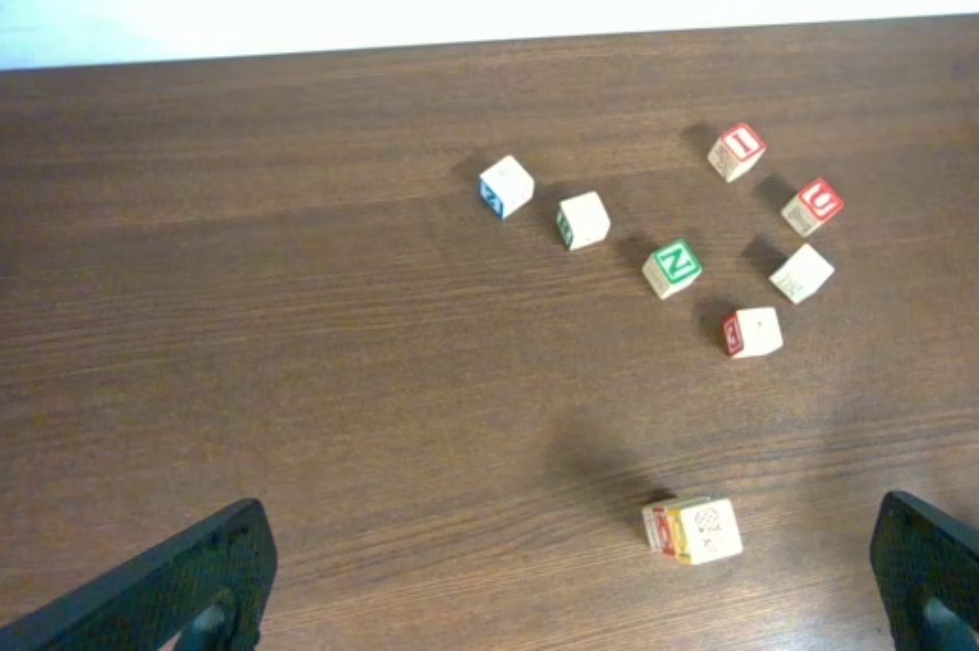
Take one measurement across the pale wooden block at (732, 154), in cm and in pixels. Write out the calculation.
Actual span ≈ 4.2 cm
Edges: (716, 170), (754, 133)
Span in pixels = sqrt((754 - 716)^2 + (170 - 133)^2) = 53 px
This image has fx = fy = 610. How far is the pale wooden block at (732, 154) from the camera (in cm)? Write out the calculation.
Distance = focal length * actual span / span in pixels = 610 * 4.2 / 53 = 48.3 cm
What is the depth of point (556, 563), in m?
0.414
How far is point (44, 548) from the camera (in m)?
0.374
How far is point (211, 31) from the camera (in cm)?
47.5
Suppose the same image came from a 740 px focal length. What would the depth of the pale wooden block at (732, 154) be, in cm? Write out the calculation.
Distance = focal length * actual span / span in pixels = 740 * 4.2 / 53 = 58.6 cm
